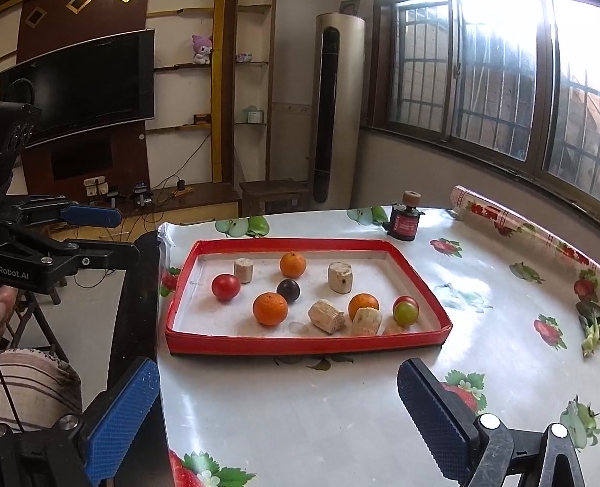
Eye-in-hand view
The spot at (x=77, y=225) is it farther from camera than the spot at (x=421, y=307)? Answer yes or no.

No

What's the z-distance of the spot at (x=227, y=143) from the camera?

Approx. 6.8ft

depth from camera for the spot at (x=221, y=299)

Approx. 1.1ft

